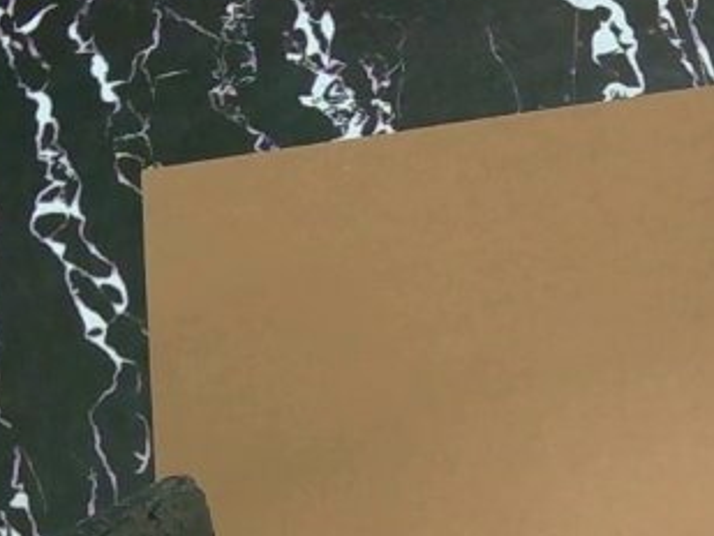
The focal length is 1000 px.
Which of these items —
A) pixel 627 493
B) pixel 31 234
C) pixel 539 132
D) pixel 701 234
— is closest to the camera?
pixel 627 493

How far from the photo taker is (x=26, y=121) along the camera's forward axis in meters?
0.535

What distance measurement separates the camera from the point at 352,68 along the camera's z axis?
0.510m

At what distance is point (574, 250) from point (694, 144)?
77 millimetres

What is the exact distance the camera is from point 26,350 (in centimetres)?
49.0

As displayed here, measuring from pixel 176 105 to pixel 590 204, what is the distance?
0.210 metres

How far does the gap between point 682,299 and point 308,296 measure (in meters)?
0.170

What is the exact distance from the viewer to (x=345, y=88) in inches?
19.94

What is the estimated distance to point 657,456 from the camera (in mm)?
409

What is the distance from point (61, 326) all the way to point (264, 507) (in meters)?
0.132

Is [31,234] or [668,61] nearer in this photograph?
[668,61]

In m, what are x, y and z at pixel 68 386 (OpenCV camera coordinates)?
(-0.129, 0.056, 0.479)

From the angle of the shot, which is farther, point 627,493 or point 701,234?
point 701,234

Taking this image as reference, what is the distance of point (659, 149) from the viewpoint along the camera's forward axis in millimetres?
459

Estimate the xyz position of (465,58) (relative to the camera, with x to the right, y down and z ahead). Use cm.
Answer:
(5.5, -10.1, 49.9)

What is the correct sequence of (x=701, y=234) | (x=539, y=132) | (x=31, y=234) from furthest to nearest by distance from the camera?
(x=31, y=234) → (x=539, y=132) → (x=701, y=234)

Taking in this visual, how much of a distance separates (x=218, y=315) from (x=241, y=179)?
0.068 meters

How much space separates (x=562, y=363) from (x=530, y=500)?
0.062 m

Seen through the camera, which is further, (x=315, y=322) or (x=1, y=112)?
(x=1, y=112)

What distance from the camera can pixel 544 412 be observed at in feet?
1.399

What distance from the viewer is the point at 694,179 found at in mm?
450

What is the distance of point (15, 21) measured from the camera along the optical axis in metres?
0.558

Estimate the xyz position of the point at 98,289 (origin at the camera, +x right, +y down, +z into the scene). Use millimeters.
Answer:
(-118, 12, 493)
